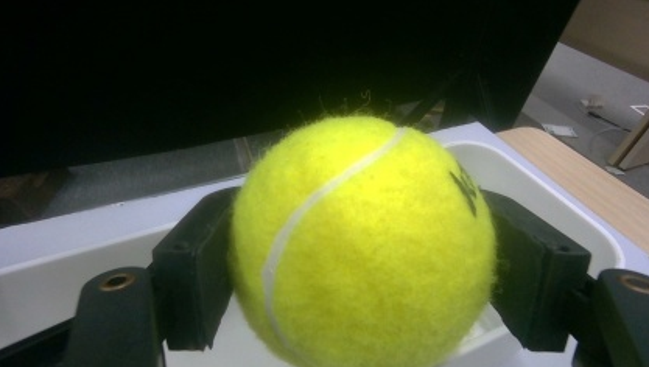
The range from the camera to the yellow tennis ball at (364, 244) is 0.066 meters.
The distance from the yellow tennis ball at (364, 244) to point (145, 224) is 0.247 meters.
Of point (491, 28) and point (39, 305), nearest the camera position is point (39, 305).
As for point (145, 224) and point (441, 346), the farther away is point (145, 224).
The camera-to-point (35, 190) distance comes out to 1.156 meters.
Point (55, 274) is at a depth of 0.136 meters.
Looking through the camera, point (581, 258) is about 0.068 meters away.
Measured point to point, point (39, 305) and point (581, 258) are 0.189 meters apart.
